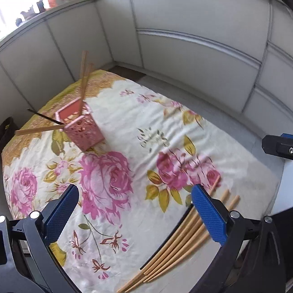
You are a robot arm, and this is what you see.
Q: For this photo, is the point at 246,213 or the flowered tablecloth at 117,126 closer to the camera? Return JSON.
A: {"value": "point at 246,213"}
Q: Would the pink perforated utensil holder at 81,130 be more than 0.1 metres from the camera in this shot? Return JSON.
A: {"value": true}
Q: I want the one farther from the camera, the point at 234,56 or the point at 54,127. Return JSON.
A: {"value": "point at 234,56"}
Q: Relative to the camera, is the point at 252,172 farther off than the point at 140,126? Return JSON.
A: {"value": false}
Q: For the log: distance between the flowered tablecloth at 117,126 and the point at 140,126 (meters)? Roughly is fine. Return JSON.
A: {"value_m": 0.06}
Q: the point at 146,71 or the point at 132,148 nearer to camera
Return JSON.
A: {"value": "point at 132,148"}
